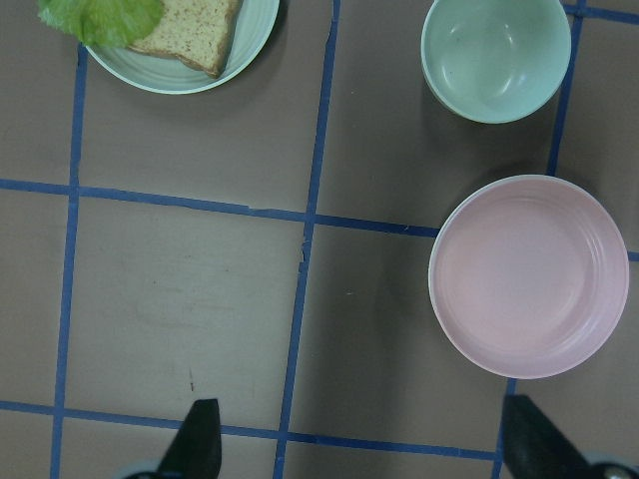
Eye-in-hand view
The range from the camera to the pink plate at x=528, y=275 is 48.8 cm.
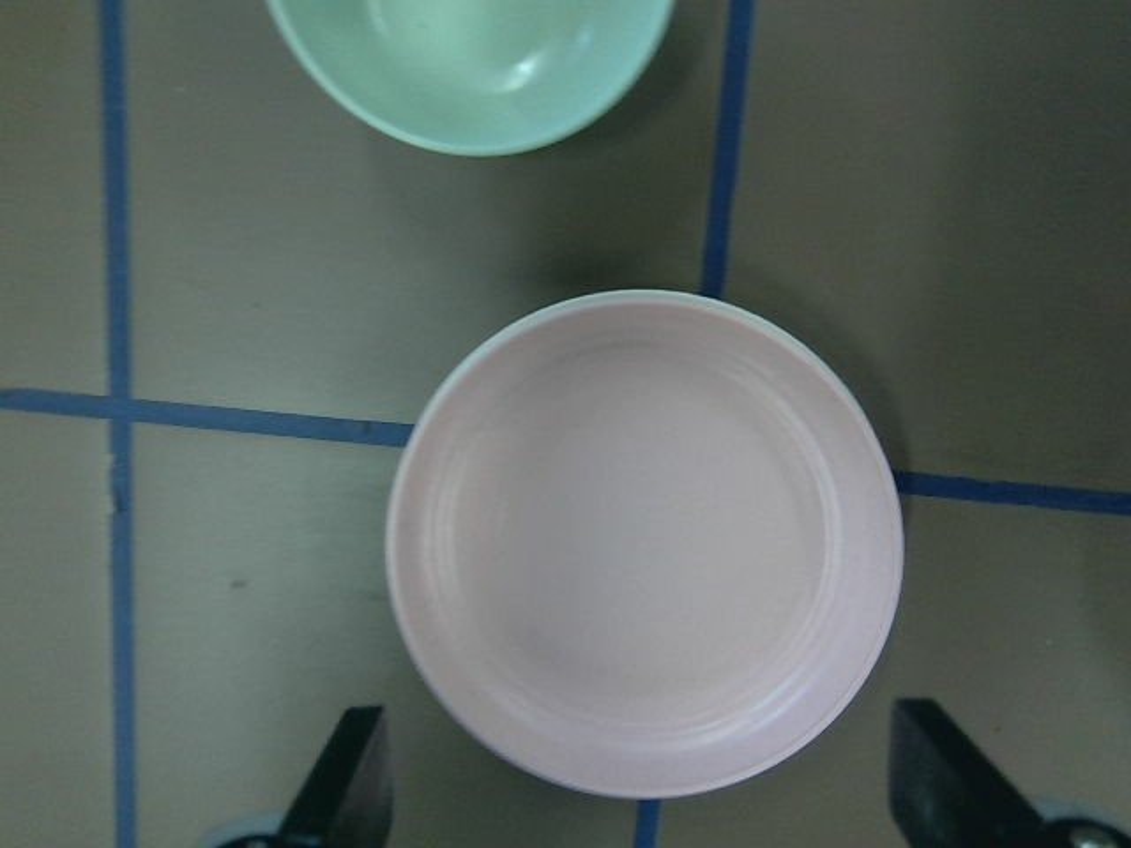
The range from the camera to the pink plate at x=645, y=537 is 35.0 cm.
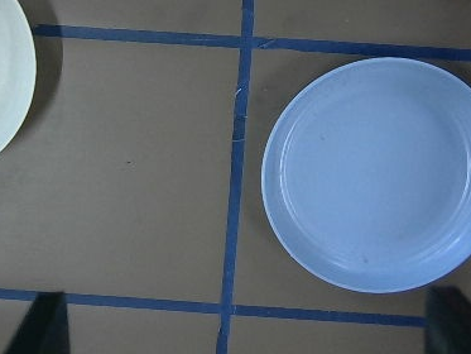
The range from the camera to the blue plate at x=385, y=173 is 50.1 cm.
